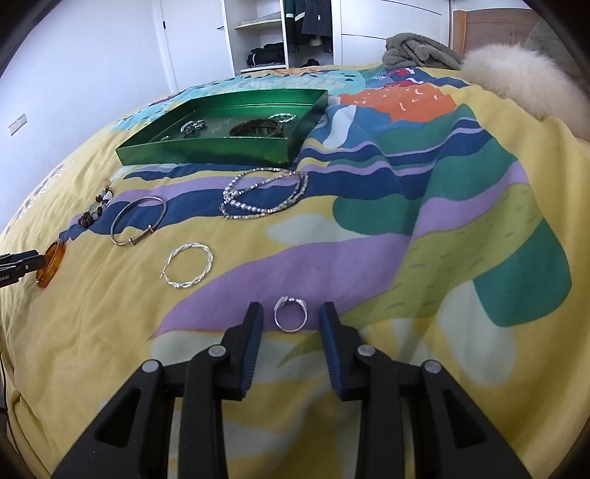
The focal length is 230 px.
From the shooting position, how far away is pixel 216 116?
0.35 meters

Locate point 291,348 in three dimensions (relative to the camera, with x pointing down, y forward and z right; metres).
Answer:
(0.049, 0.104, 0.000)

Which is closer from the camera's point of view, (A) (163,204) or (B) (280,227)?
(B) (280,227)

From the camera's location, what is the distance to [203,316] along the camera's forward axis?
119 mm

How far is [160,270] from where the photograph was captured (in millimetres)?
147

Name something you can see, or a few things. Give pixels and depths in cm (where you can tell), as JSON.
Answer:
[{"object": "twisted silver hoop", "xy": [210, 258]}, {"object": "amber bangle", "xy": [51, 265]}, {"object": "silver bangle", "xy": [112, 228]}, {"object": "grey-green towel", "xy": [416, 51]}, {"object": "small silver ring", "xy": [291, 301]}, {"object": "green tray", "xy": [202, 151], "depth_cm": 22.7}]

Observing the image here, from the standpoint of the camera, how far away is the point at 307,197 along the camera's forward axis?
16.9 centimetres

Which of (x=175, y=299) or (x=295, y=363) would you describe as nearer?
(x=295, y=363)

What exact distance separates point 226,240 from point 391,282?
11.4cm

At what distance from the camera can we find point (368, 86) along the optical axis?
1.425 ft

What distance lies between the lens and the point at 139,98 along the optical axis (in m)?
1.54

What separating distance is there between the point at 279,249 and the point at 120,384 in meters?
0.14

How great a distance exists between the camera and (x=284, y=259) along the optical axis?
13.8 centimetres

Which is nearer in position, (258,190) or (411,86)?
(258,190)

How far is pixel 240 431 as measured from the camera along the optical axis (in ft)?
0.25

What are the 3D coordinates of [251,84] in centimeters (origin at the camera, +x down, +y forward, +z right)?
(-47.2, 51.9, -11.6)

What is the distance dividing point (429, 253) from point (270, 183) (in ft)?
0.47

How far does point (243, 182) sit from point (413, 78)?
48.1cm
